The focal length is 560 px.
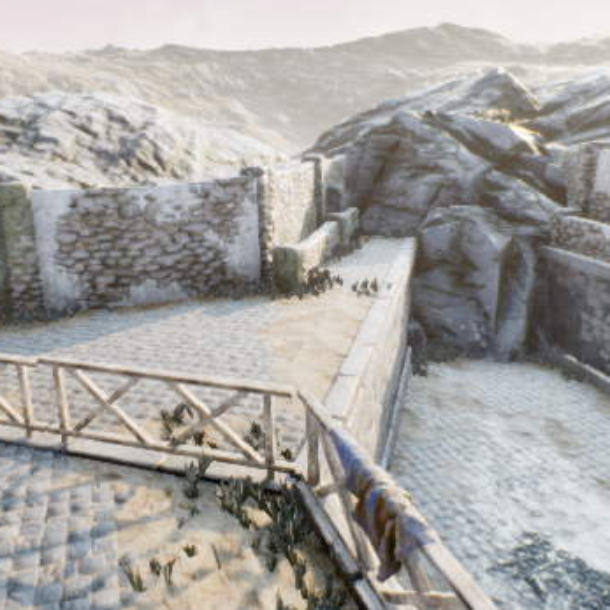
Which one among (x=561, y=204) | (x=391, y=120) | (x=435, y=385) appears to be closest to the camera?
(x=435, y=385)

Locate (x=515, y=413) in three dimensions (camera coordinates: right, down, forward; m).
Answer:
(5.26, 2.70, 15.46)

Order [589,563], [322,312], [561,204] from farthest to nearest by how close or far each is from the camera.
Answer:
[561,204]
[322,312]
[589,563]

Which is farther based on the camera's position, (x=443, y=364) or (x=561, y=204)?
(x=561, y=204)

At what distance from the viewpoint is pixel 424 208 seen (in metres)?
20.9

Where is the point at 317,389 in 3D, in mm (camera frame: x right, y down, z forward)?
(150, 1298, 9112)

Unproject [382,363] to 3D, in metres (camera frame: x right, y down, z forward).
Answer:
(1.54, 1.15, 12.12)

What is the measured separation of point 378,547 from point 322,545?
1229 mm

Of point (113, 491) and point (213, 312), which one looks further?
point (213, 312)

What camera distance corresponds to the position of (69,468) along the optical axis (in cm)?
693

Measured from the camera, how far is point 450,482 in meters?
12.6

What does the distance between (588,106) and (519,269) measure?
13078mm

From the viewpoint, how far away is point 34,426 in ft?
24.3

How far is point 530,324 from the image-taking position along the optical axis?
1919cm

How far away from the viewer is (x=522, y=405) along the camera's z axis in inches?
627

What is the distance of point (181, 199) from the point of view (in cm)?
1356

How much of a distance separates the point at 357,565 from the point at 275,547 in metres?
0.82

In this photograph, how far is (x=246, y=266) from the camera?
14.6 metres

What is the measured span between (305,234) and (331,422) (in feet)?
44.9

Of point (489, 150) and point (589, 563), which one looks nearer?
point (589, 563)

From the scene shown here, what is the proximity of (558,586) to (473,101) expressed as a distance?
22.3 m

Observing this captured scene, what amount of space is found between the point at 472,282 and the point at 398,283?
5.50 meters

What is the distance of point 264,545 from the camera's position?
18.8ft
